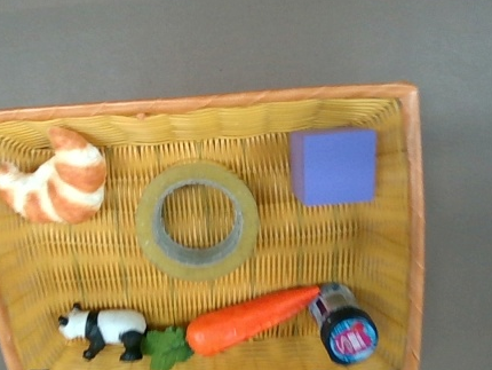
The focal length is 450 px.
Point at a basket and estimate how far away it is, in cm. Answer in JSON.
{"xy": [39, 268], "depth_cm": 45.9}
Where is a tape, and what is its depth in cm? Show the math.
Position in the image: (184, 262)
Endpoints: (136, 221), (258, 221)
Size in the image = 258 - 136 = 122 px
True size ≈ 11.1 cm
Depth = focal length · true size / size in the image = 450 · 11.1 / 122 = 40.9 cm
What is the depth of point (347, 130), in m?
0.38
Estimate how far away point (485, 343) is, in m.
0.49
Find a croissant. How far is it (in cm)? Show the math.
Position in the image: (64, 191)
Endpoints: (17, 212), (98, 152)
Size in the image = √((98 - 17)² + (212 - 152)²) = 101 px
True size ≈ 9.7 cm
Depth = focal length · true size / size in the image = 450 · 9.7 / 101 = 43.2 cm
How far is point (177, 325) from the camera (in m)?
0.48
